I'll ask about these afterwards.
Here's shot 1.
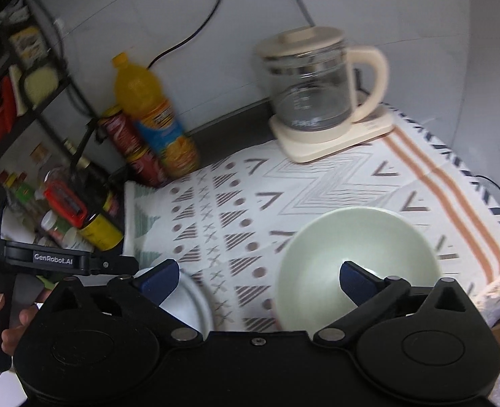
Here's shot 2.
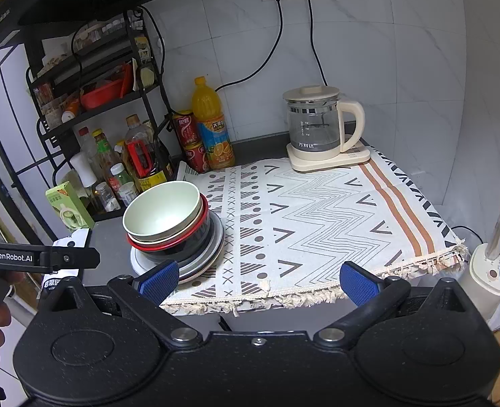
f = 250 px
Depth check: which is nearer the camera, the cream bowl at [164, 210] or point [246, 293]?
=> Point [246, 293]
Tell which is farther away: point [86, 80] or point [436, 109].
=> Point [436, 109]
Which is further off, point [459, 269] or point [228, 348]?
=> Point [459, 269]
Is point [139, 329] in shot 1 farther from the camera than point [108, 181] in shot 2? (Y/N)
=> N
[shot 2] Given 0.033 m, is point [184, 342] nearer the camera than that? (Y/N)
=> N
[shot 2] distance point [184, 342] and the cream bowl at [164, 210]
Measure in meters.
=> Approx. 0.467 m
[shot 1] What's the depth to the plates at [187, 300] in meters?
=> Approx. 0.286 m
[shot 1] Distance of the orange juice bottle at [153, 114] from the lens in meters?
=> Approx. 0.397 m
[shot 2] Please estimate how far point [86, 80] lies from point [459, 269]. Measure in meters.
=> Approx. 1.053 m
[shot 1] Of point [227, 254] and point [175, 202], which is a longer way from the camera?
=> Point [175, 202]
